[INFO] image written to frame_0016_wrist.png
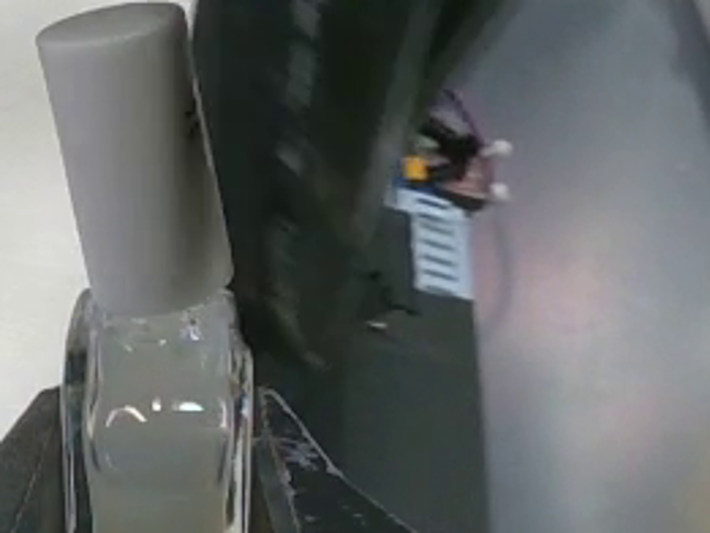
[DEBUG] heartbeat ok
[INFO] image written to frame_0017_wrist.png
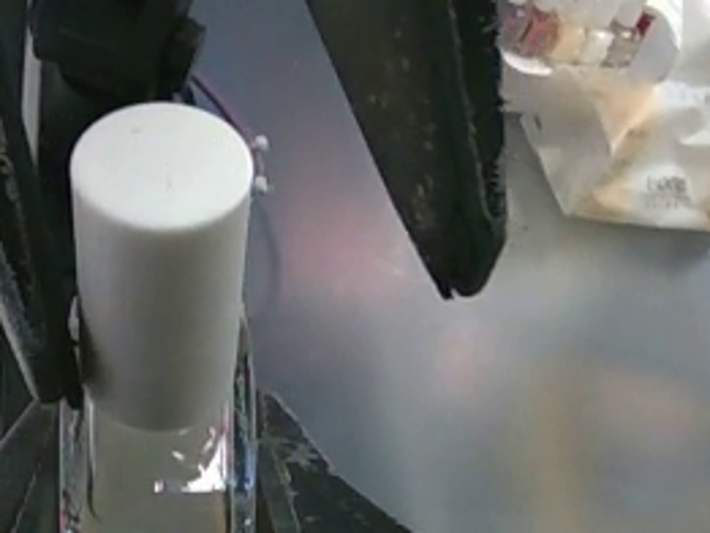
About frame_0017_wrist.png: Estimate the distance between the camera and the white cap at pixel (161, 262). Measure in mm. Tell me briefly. 95 mm.
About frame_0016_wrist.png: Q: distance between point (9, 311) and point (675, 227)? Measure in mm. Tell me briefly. Somewhere around 392 mm.
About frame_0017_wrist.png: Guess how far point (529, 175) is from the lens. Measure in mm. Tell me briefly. Roughly 764 mm from the viewpoint.
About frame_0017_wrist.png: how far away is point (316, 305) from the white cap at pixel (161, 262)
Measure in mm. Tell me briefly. Estimated: 529 mm.
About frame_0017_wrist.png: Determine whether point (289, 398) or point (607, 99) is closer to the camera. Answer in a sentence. Point (289, 398) is in front.
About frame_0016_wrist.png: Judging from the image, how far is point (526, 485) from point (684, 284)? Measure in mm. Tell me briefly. About 185 mm apart.
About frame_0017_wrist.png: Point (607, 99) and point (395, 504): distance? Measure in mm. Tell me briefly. Close to 317 mm.
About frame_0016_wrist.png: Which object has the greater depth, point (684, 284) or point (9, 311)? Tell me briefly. Probably point (684, 284).
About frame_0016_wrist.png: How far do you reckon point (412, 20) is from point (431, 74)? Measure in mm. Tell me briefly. Best guess: 14 mm.
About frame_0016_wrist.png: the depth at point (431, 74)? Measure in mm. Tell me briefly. 121 mm from the camera.
